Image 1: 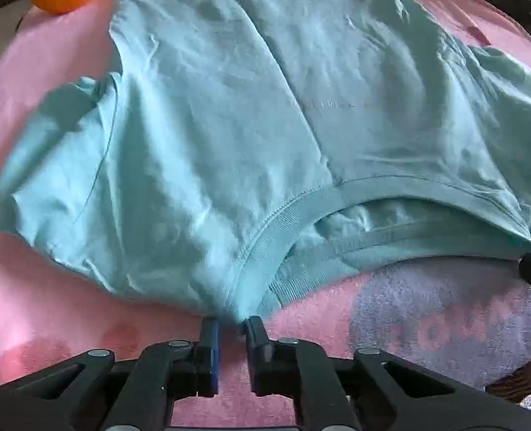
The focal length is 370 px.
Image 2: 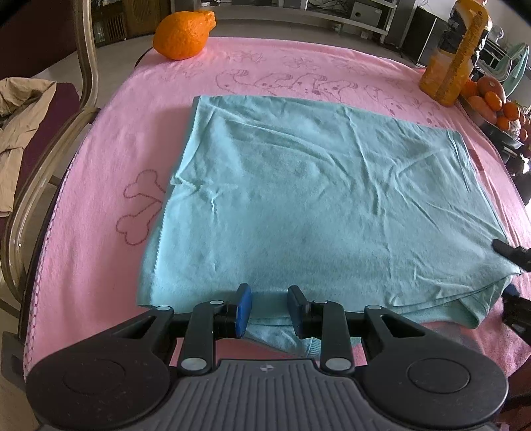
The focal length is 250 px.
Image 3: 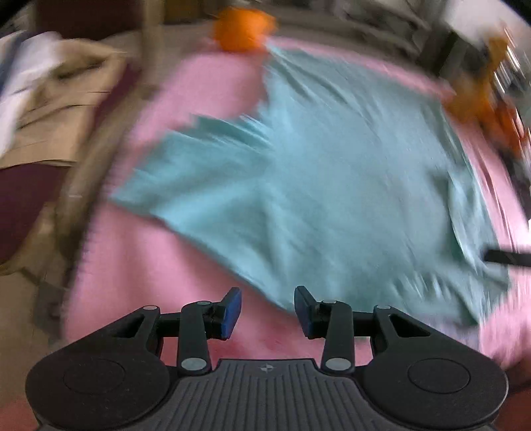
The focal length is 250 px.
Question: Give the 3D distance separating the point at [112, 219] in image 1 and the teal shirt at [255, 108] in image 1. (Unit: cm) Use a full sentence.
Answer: The straight-line distance between the point at [112, 219] in image 1 and the teal shirt at [255, 108] in image 1 is 12.3 cm.

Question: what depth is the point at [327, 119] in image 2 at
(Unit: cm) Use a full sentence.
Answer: The point at [327, 119] in image 2 appears at a camera distance of 25.6 cm.

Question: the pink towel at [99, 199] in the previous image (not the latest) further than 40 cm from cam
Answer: No

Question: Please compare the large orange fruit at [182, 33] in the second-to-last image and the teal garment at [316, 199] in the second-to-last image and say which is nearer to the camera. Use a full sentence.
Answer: Of the large orange fruit at [182, 33] in the second-to-last image and the teal garment at [316, 199] in the second-to-last image, the one in front from the camera's view is the teal garment.

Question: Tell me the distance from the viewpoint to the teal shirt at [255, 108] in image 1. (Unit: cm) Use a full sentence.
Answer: Along the camera's viewing axis, the teal shirt at [255, 108] in image 1 is 25.0 cm out.

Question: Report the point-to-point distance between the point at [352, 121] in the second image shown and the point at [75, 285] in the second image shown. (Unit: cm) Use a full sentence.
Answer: A straight line from the point at [352, 121] in the second image shown to the point at [75, 285] in the second image shown would be 32.8 cm long.

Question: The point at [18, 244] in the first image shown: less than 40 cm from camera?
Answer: Yes

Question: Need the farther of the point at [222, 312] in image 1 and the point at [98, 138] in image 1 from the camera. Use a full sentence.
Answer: Out of the point at [222, 312] in image 1 and the point at [98, 138] in image 1, the one further from the camera is the point at [98, 138] in image 1.

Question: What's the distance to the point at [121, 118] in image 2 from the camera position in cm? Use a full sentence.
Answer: Seen from the camera, the point at [121, 118] in image 2 lies at a depth of 24.1 cm.

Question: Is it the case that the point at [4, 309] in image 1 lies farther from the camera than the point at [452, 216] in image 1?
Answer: No

